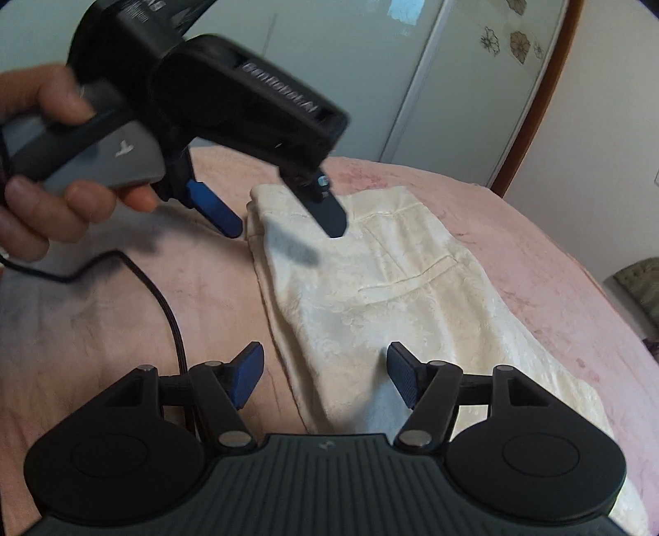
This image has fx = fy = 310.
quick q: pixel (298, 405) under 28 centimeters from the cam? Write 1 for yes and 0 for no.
1
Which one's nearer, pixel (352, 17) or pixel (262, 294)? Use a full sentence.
Of the two, pixel (352, 17) and pixel (262, 294), the one nearest the camera is pixel (262, 294).
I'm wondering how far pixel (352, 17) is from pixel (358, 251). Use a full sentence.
The actual distance between pixel (358, 251) and pixel (352, 17) is close to 70.8 centimeters.
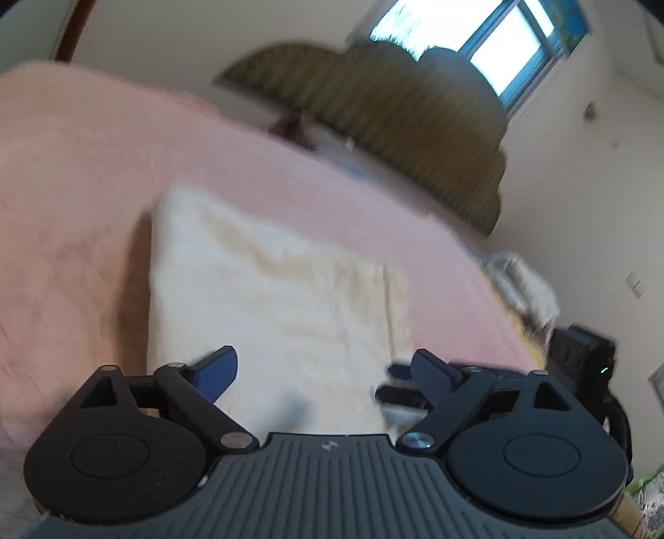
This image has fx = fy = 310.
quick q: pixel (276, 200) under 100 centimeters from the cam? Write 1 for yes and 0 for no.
1
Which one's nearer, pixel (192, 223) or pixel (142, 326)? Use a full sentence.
Of the two, pixel (192, 223) and pixel (142, 326), the one nearest the camera is pixel (142, 326).
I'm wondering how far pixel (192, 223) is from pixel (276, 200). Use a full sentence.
The actual distance between pixel (276, 200) and pixel (192, 223) is close to 22.3 centimeters.
